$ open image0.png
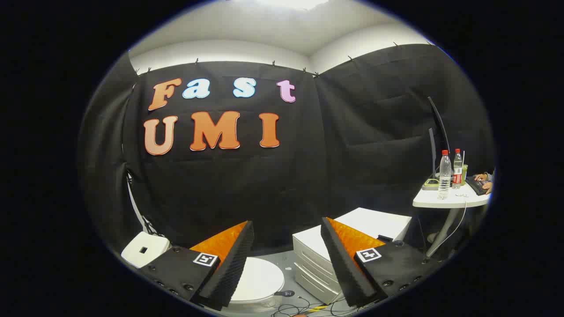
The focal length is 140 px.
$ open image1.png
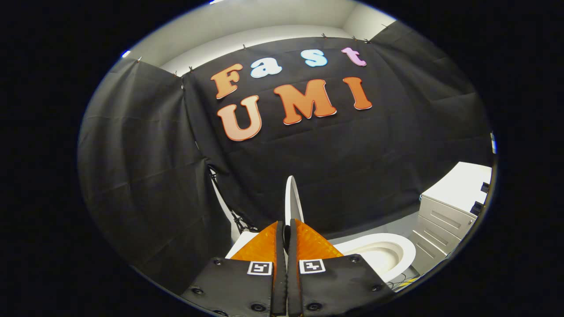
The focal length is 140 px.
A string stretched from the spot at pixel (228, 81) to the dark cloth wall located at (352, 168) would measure one hundred twenty-seven centimetres.
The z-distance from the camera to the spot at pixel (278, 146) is one hundred one centimetres.
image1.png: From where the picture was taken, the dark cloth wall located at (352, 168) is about one hundred one centimetres away.
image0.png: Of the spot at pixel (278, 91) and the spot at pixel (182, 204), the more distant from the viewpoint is the spot at pixel (278, 91).
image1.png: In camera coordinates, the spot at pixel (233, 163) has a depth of one hundred ten centimetres.
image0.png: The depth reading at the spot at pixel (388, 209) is eighty-nine centimetres.
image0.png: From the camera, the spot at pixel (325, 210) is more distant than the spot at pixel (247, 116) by thirty-four centimetres.
